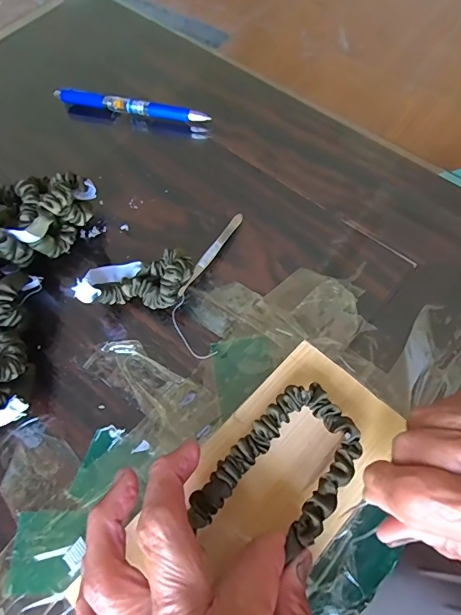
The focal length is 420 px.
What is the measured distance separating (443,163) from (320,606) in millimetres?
1448

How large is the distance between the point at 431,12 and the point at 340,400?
1379mm

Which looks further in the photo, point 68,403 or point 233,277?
point 233,277

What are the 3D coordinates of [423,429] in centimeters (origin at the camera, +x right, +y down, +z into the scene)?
(8.3, 5.2, 17.9)

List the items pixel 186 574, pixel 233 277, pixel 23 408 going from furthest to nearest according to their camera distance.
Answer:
1. pixel 233 277
2. pixel 23 408
3. pixel 186 574

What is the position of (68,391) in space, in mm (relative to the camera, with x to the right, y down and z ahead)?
(-107, 55, 275)

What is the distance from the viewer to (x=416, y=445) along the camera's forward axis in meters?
0.174

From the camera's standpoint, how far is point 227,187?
34.5 cm

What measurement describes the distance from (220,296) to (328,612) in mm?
192

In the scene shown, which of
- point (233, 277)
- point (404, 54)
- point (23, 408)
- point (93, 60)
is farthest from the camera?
point (404, 54)

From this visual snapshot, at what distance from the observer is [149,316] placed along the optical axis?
29.9 centimetres

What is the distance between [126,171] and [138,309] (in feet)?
0.422

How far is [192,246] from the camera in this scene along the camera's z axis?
324 mm

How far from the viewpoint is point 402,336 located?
0.906 feet

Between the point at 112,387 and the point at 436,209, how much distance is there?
0.276 m

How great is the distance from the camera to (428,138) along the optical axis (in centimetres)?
134.3

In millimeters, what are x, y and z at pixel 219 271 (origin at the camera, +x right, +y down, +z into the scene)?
(-8, -26, 310)

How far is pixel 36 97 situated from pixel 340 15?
1.254 meters

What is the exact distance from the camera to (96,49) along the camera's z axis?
1.394ft

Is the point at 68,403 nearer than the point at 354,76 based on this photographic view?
Yes

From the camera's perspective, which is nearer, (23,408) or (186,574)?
(186,574)

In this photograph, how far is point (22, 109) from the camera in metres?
0.400

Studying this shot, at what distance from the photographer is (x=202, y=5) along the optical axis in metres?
1.523
